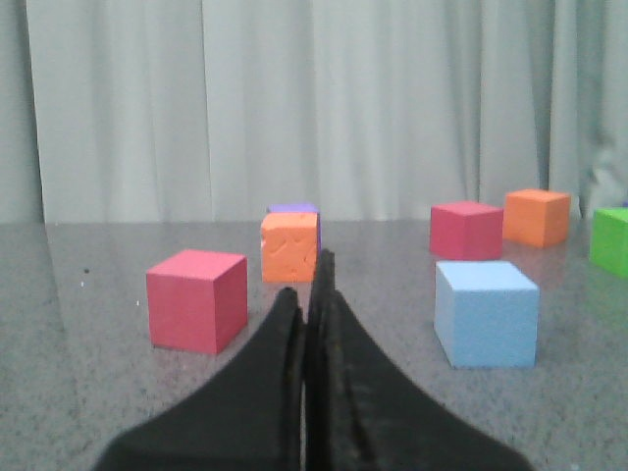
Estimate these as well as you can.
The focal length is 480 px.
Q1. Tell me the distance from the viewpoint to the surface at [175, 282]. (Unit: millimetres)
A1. 370

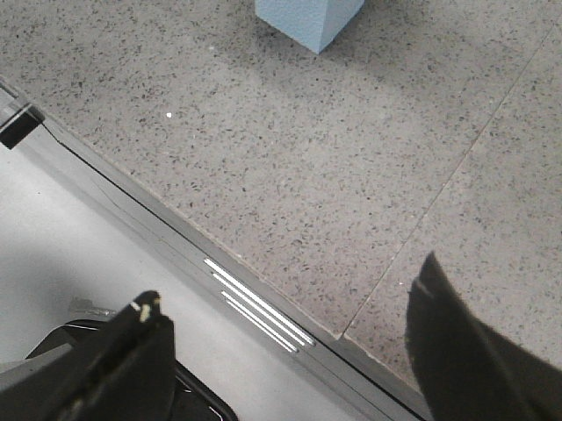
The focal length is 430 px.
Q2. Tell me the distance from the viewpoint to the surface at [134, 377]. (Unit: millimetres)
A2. 92

